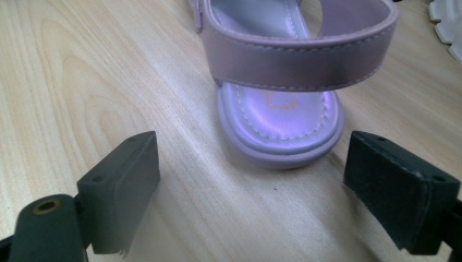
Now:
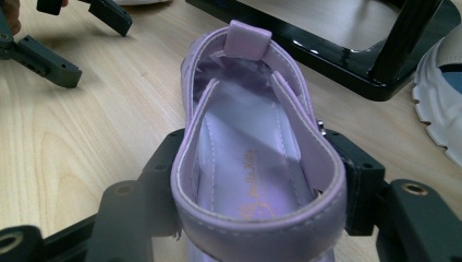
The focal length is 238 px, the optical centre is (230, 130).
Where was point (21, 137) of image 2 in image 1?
[18, 21]
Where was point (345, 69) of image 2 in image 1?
out of view
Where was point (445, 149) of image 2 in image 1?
[449, 45]
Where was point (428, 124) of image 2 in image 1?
[438, 23]
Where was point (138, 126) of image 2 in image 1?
[139, 16]
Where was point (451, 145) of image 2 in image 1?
[456, 40]
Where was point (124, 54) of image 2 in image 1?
out of view
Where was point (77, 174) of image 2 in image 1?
[80, 56]
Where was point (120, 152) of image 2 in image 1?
[121, 38]
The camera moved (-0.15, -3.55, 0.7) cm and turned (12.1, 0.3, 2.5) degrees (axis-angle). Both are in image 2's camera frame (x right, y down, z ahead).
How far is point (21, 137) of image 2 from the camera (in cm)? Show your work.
Same point in image 1: (18, 21)
Lens distortion: small
Corrected for the turn = (18, 21) rotated by (-12.1, -0.3, -2.5) degrees = (27, 85)
Parallax in y = 85 - 137 = -52 px
Pixels from centre = 85 - 130 = -45 px
Depth = (focal length · move down - pixels from centre · move ahead) / parallax = (238 · (-3.55) - (-45) · 0.7) / (-52) = (-844.9 - (-31.5)) / (-52) = -813.4 / (-52) = 15.6 cm
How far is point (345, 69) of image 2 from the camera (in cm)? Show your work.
Same point in image 1: out of view, so can't triangulate
Estimated depth ≈ 17.6 cm
